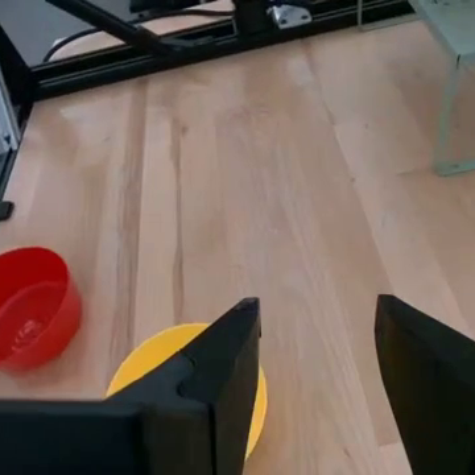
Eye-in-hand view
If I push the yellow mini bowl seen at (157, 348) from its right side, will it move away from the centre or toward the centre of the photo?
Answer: away from the centre
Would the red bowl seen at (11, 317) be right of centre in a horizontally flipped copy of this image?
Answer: yes
